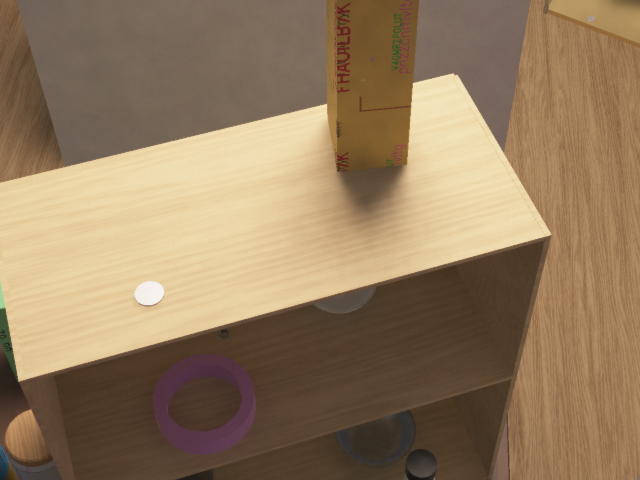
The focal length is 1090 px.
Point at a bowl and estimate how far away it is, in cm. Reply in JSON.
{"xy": [379, 440], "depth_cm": 131.4}
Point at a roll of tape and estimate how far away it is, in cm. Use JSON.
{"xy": [192, 372], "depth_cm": 110.1}
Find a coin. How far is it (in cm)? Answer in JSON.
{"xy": [149, 293], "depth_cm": 89.5}
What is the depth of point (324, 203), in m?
0.95
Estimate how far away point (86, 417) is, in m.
1.08
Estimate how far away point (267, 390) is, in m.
1.10
